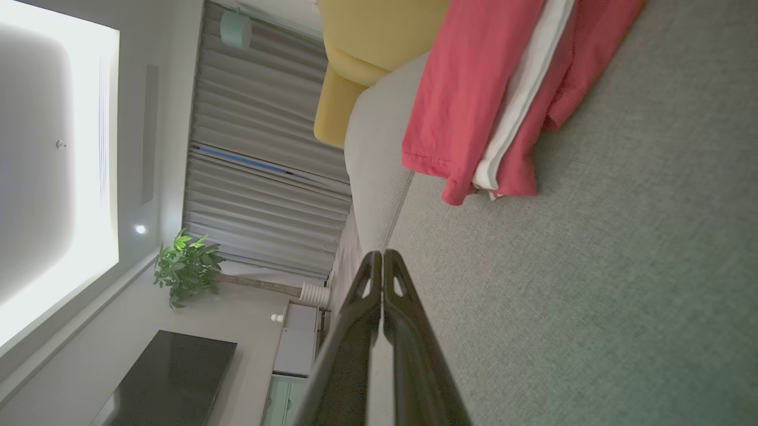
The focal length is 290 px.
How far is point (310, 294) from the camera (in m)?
3.48
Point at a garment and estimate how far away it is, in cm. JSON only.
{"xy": [453, 113], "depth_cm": 22.6}
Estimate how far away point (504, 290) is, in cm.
17.8
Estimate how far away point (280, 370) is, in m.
2.39
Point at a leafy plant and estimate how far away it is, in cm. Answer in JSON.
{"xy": [188, 270], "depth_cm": 309.6}
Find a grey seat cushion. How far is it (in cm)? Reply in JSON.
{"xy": [380, 176], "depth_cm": 68.5}
